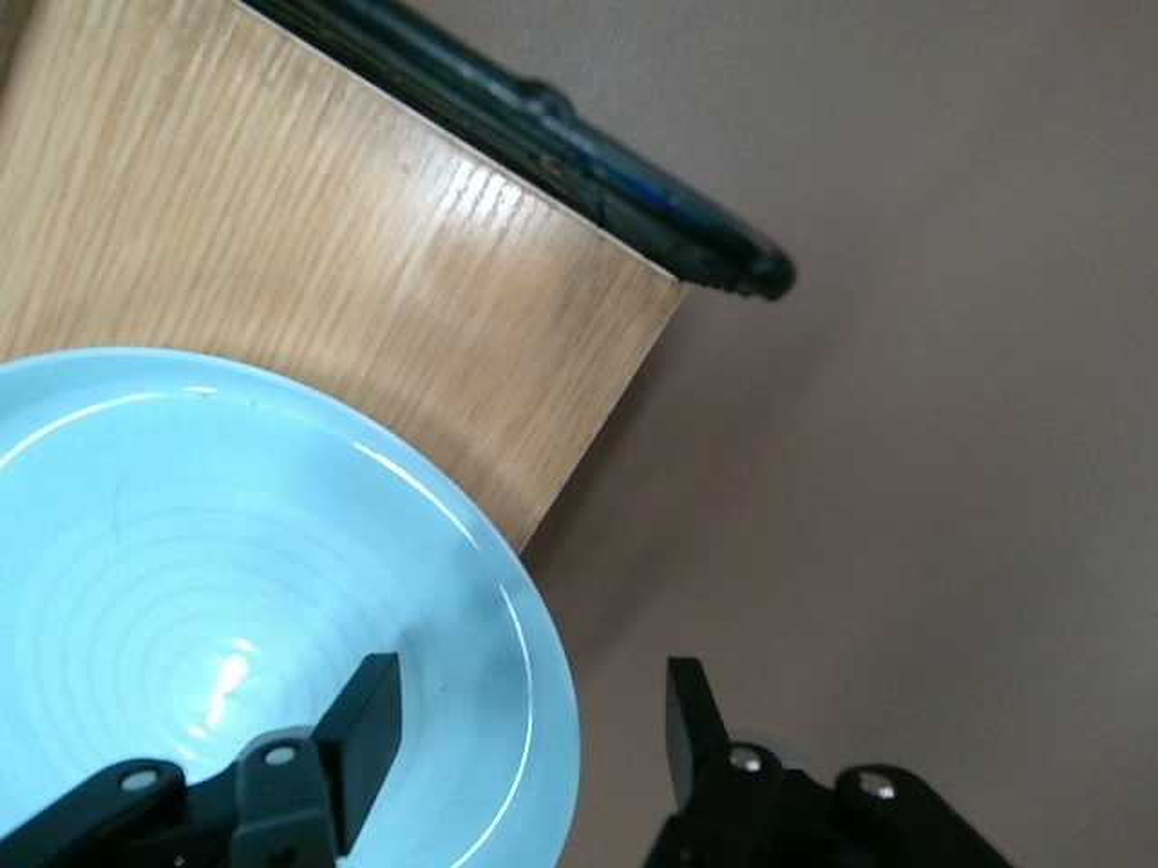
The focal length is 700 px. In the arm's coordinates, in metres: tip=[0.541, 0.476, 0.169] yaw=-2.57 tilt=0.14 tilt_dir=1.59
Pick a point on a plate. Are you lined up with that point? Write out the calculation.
Plate: at (219, 537)
Where the gripper would land: (539, 681)
Gap right in the image ≈ -0.076 m
Gap up in the image ≈ 0.035 m
Image right, in the arm's axes = (cos(yaw), sin(yaw)) = (cos(-2.57), sin(-2.57)) = (-0.841, -0.541)
Image up, in the arm's axes = (-sin(yaw), cos(yaw)) = (0.541, -0.841)
Move = gap right × image right + gap up × image up = -0.076 × (-0.841, -0.541) + 0.035 × (0.541, -0.841) = (0.083, 0.012) m
New position = tip + move = (0.541, 0.476) + (0.083, 0.012) = (0.624, 0.488) m
Distance to move = √(0.083² + 0.012²) = 0.084 m
Lined up (within 0.02 m)? 0.084 ≥ 0.02, so no
